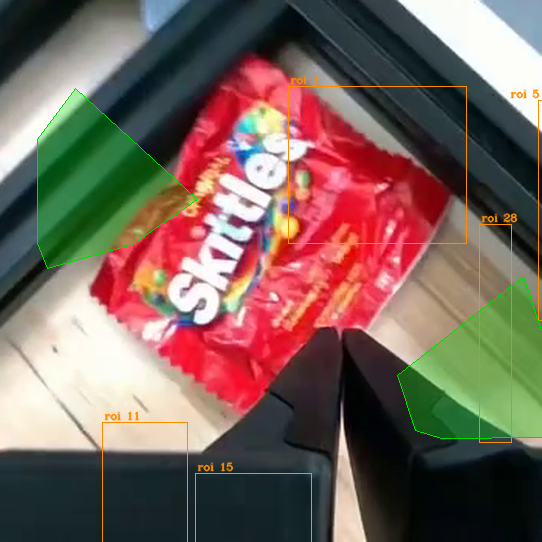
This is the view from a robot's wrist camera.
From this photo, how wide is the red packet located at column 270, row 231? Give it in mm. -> 65 millimetres
